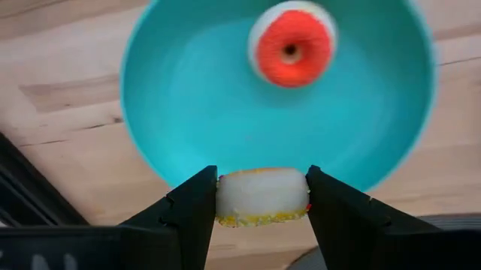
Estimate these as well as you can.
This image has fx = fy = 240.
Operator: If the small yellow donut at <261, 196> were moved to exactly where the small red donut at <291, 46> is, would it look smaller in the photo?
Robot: yes
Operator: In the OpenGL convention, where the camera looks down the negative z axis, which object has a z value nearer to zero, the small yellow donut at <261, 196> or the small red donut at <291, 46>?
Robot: the small yellow donut
